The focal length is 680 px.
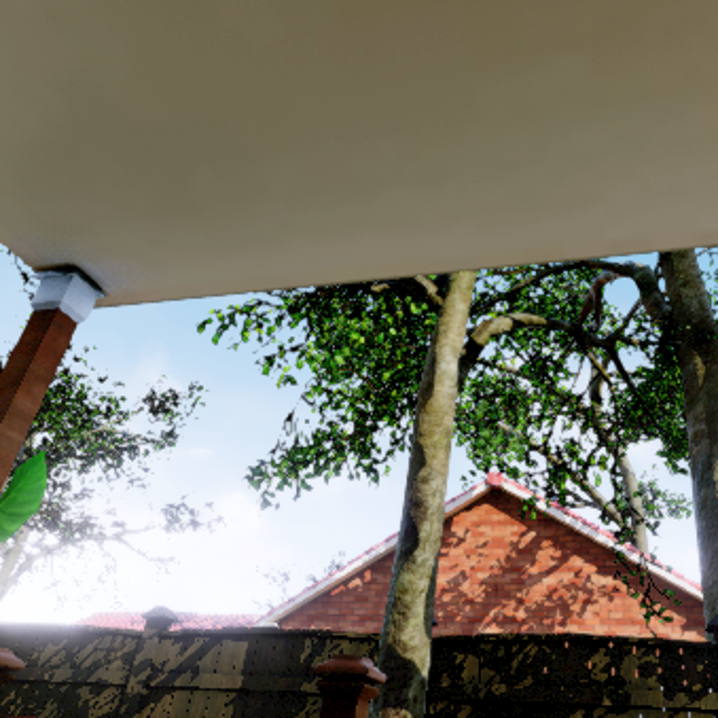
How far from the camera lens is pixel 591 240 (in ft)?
8.18

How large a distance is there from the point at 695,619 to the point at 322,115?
1497 cm

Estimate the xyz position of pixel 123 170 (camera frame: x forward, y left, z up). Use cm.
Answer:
(253, 84, 71)

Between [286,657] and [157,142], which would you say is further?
[286,657]

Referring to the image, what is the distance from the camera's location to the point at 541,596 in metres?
15.3

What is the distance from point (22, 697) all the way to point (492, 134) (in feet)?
29.7

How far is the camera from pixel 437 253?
270 centimetres

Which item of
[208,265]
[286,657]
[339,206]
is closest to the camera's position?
[339,206]

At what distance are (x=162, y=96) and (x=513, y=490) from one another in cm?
1523

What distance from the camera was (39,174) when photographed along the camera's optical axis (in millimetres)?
2626

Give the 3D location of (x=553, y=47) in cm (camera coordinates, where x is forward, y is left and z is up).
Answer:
(177, -56, 90)

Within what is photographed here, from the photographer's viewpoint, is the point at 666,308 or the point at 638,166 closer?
the point at 638,166

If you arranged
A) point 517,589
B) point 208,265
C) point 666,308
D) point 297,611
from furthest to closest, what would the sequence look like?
point 297,611 > point 517,589 > point 666,308 > point 208,265

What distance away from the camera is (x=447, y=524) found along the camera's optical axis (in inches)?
662

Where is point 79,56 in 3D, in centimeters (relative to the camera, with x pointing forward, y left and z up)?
(209, 85, 94)

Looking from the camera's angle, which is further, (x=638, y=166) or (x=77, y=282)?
(x=77, y=282)

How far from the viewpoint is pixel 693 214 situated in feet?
7.50

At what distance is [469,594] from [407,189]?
14845 millimetres

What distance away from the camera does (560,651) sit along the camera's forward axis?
22.9ft

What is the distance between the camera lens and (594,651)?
6873 mm

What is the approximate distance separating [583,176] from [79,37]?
1655mm

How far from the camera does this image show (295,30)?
6.14 ft

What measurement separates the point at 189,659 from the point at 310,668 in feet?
4.69
